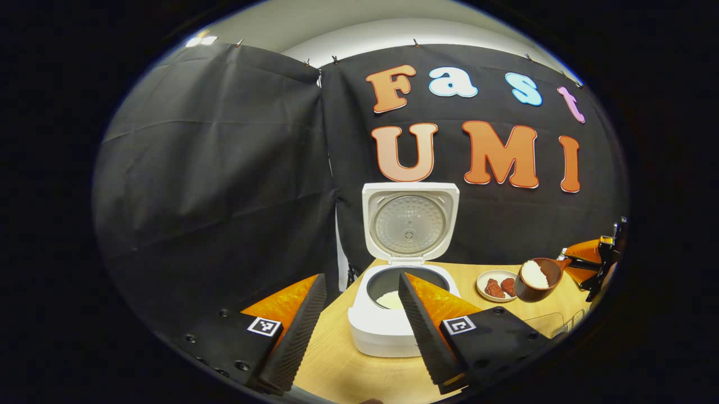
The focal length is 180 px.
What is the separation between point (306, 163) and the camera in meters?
0.869

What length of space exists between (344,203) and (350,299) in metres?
0.686

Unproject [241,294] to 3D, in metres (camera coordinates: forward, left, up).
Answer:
(0.518, 0.484, -0.420)

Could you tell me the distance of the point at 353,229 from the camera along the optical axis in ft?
3.722

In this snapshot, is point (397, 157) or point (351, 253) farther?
point (351, 253)

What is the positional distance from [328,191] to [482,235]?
87.8 cm

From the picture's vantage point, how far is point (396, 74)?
2.404 feet

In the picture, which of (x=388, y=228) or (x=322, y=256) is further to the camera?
(x=322, y=256)

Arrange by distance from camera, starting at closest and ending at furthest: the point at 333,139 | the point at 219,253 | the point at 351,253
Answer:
1. the point at 219,253
2. the point at 333,139
3. the point at 351,253

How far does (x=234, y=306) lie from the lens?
0.475 metres

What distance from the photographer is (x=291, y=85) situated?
2.451 ft

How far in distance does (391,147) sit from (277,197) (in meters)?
0.607

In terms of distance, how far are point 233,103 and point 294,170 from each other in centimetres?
46.2

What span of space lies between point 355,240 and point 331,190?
1.329ft

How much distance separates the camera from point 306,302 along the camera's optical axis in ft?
0.310

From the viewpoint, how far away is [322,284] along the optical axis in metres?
0.131

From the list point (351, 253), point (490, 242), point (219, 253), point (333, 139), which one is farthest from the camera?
point (351, 253)

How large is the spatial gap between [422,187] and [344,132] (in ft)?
2.507

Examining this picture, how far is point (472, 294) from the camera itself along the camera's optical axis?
18.09 inches

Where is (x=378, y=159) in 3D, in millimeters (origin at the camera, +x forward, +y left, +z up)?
(922, -93, 270)

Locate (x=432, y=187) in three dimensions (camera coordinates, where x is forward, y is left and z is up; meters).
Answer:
(0.393, -0.167, 0.043)

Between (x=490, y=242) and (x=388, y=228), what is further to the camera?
(x=490, y=242)

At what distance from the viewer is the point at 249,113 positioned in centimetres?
53.7
